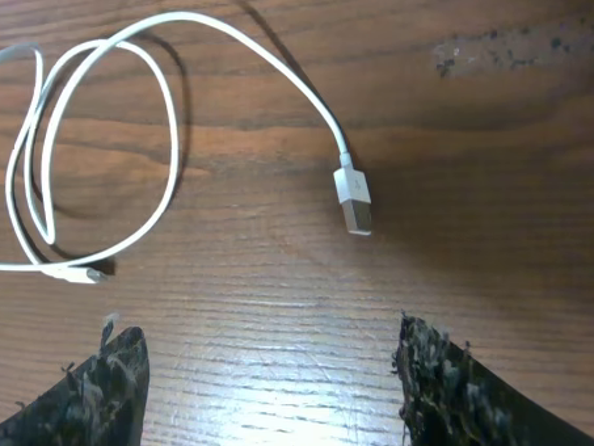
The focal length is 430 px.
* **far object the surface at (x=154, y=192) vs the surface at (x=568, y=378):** the surface at (x=154, y=192)
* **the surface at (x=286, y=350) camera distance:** 179 mm
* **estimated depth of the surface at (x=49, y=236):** 210 mm
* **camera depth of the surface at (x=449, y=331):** 166 mm
